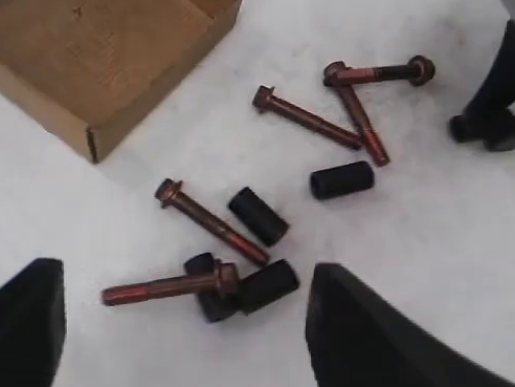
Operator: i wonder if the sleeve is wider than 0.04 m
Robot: No.
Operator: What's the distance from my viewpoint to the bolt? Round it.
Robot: I'd say 0.29 m.
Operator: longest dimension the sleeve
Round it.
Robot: I'd say 0.04 m.
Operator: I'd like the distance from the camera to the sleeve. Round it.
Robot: I'd say 0.30 m.
